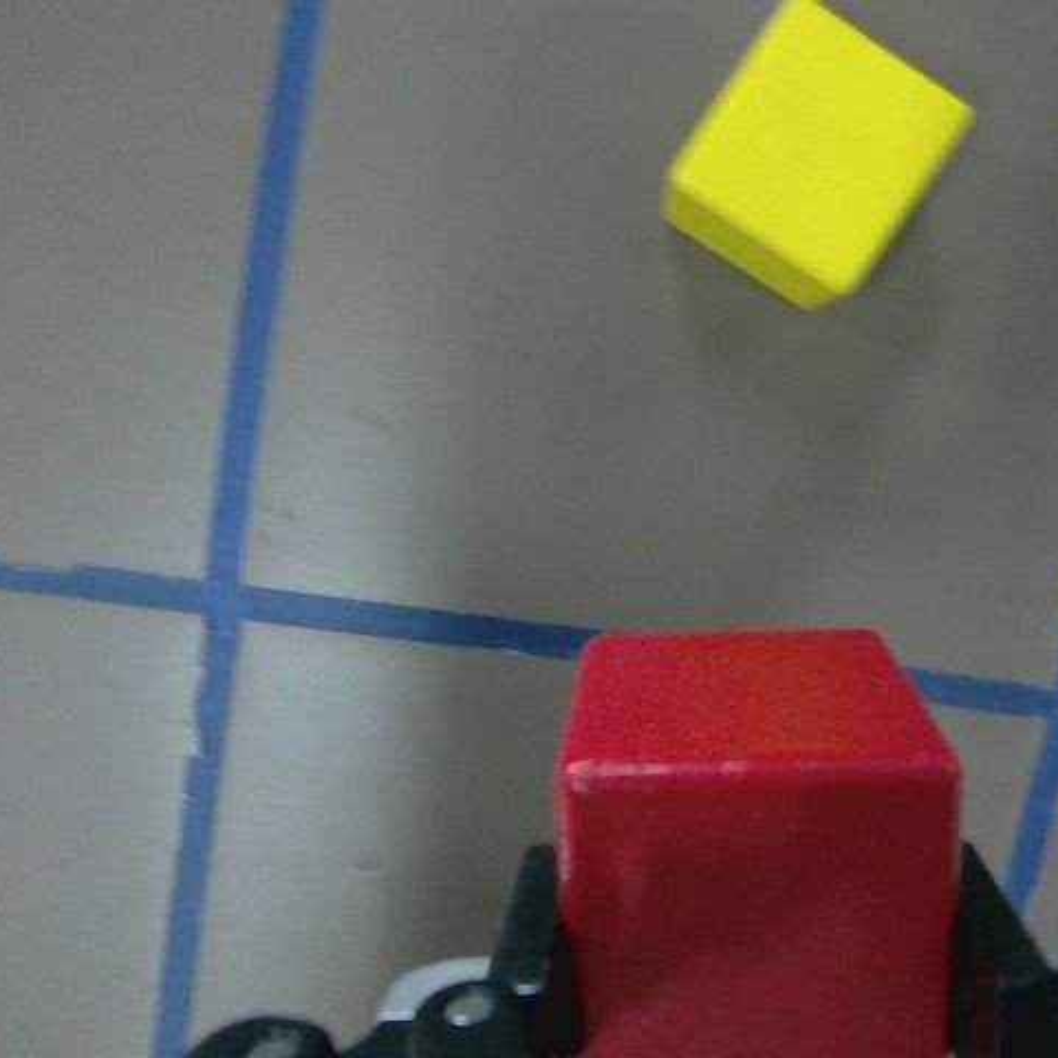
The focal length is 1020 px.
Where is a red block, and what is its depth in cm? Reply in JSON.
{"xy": [759, 781], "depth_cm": 12.6}
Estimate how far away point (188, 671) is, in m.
0.286
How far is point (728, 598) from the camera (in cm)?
28.8
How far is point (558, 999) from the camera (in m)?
0.129
